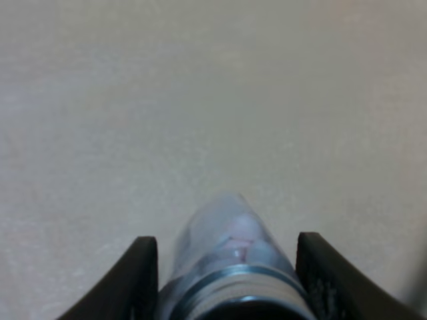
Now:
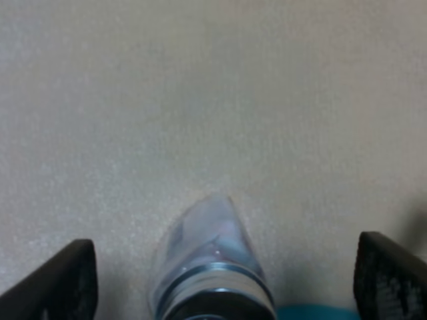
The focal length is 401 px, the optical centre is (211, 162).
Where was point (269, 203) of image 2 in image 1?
[318, 204]
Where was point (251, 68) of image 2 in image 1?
[297, 82]
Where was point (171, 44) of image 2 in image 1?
[225, 65]
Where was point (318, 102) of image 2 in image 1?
[360, 110]
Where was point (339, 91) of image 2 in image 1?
[379, 99]
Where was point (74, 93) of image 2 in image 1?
[142, 111]
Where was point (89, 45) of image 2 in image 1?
[154, 69]
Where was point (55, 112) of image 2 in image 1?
[126, 128]
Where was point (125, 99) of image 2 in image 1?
[186, 115]
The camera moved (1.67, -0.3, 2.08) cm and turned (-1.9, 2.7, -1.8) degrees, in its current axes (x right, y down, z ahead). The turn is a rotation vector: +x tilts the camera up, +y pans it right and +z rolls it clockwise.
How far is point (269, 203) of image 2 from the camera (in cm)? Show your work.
Same point in image 1: (318, 204)
Lens distortion: small
With the camera's turn undone = (318, 204) rotated by (1.9, -2.7, 1.8) degrees = (297, 193)
Parallax in x = 297 - 269 = 28 px
Pixels from centre = 297 - 211 = 86 px
Depth = (focal length * move right - pixels from centre * move ahead) / parallax = (401 * 1.67 - 86 * 2.08) / 28 = (669.67 - 178.88) / 28 = 490.79 / 28 = 17.5 cm
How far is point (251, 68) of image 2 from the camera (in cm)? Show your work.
Same point in image 1: (297, 82)
Lens distortion: small
With the camera's turn undone = (297, 82) rotated by (1.9, -2.7, 1.8) degrees = (281, 71)
Parallax in x = 281 - 251 = 30 px
Pixels from centre = 281 - 211 = 70 px
Depth = (focal length * move right - pixels from centre * move ahead) / parallax = (401 * 1.67 - 70 * 2.08) / 30 = (669.67 - 145.6) / 30 = 524.07 / 30 = 17.5 cm
